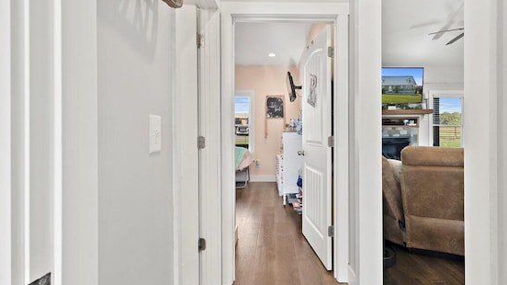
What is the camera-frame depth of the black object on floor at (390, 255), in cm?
233.4
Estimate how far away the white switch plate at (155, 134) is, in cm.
97.2
